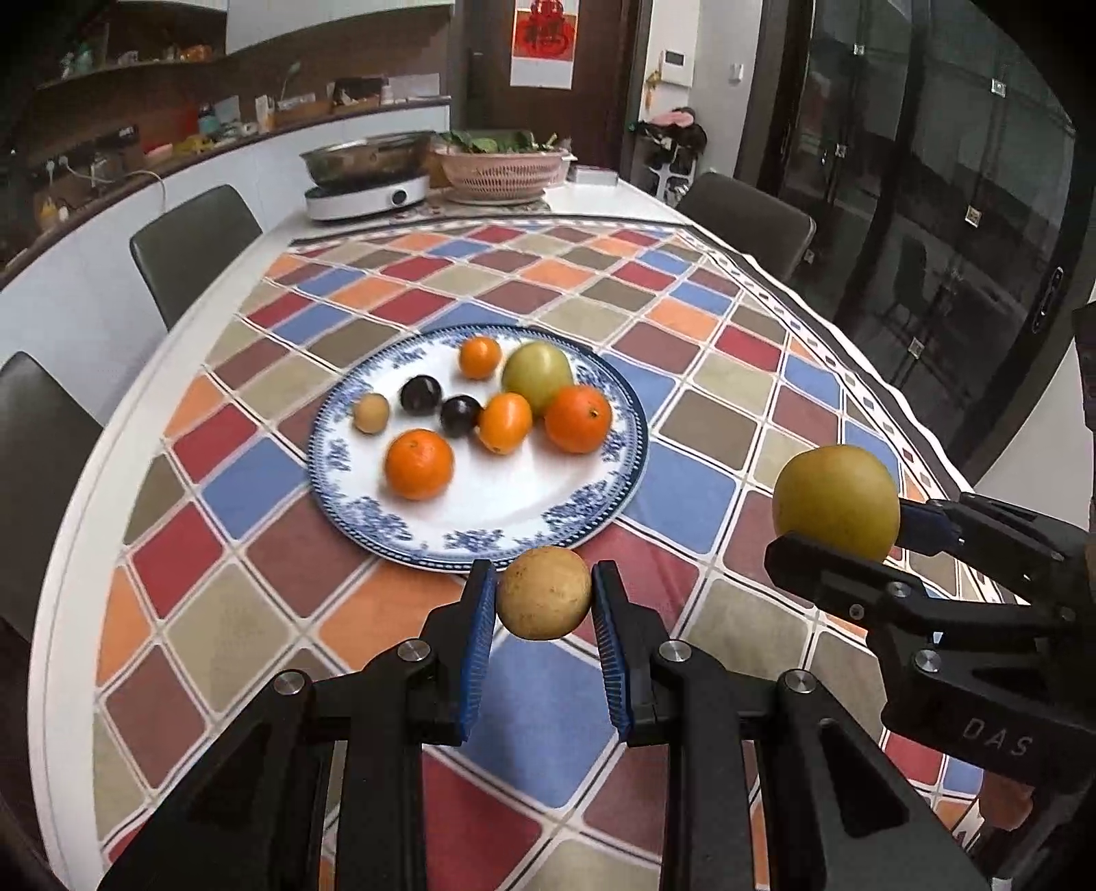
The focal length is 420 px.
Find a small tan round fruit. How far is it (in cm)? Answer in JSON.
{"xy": [543, 593], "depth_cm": 10.8}
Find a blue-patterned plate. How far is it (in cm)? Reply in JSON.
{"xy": [384, 528], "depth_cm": 20.6}
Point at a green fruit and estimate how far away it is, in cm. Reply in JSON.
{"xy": [538, 374], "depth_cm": 25.6}
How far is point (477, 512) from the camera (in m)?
0.226
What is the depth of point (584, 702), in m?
0.166
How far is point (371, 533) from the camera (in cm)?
20.2
